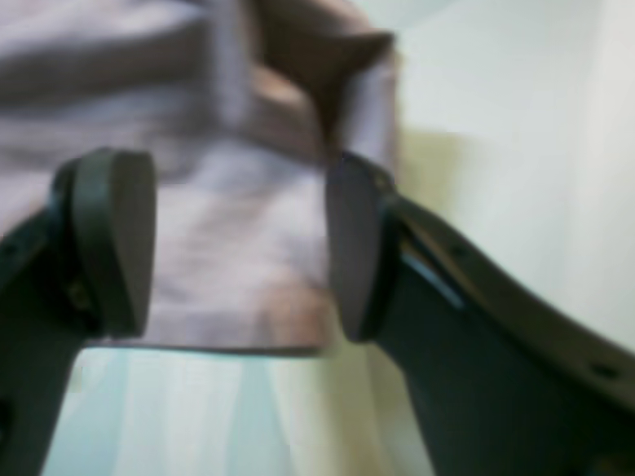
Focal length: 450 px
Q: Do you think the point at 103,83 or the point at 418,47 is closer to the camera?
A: point at 103,83
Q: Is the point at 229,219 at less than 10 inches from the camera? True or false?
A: true
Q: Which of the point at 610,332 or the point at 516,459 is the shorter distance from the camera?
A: point at 516,459
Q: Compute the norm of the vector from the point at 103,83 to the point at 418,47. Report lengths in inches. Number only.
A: 5
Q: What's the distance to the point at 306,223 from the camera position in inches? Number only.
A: 6
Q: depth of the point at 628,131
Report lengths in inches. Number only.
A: 8
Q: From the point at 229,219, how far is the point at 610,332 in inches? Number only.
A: 6
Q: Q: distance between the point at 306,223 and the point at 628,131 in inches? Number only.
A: 6
